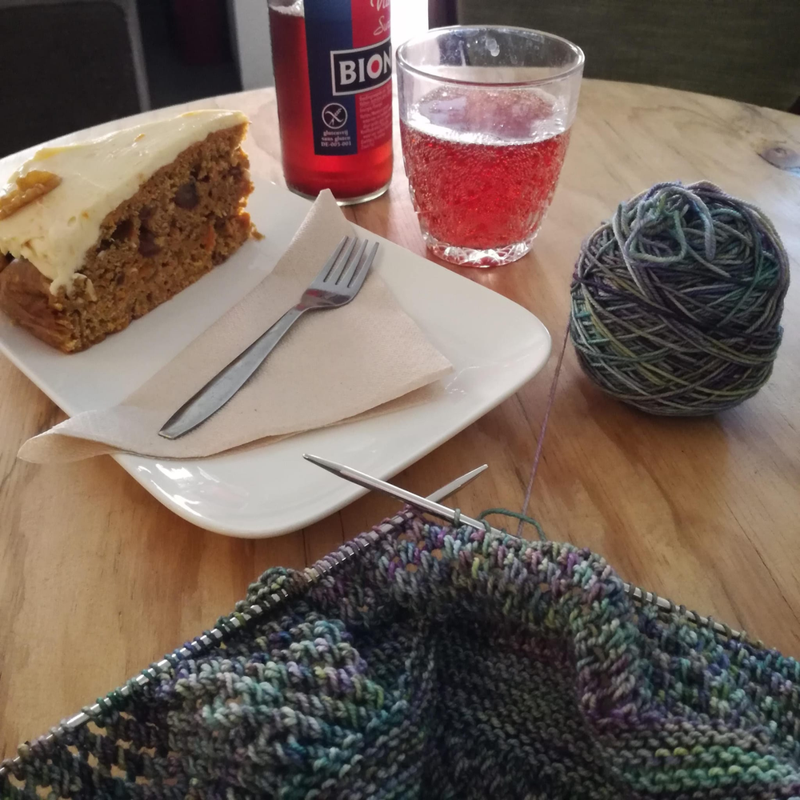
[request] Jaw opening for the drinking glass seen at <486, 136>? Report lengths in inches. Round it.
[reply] 3 in
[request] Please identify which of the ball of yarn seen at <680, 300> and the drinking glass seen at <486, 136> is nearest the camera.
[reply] the ball of yarn
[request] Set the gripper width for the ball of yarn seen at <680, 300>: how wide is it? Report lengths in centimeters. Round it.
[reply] 8 cm
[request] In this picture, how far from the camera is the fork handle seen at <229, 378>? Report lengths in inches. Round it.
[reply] 15 in
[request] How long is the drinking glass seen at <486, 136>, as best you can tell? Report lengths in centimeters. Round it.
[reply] 10 cm
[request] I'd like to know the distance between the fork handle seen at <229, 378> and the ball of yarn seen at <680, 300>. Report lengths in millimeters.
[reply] 155 mm
